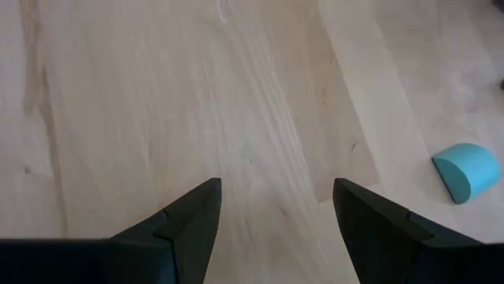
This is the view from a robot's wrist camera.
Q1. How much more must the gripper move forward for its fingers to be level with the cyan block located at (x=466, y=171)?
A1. Looks like 53mm.

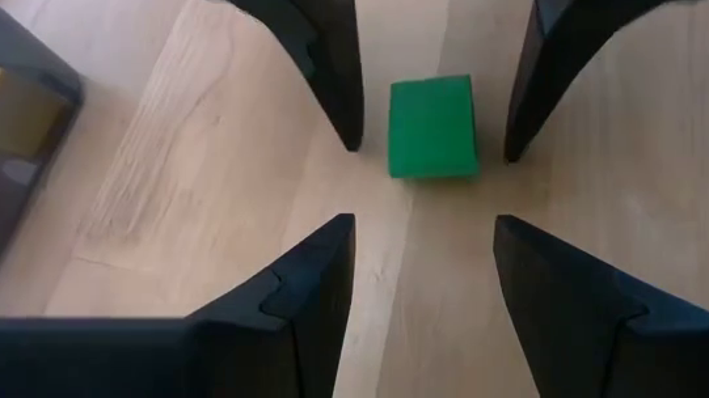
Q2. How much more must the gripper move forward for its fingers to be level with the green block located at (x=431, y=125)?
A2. Looks like 43mm.

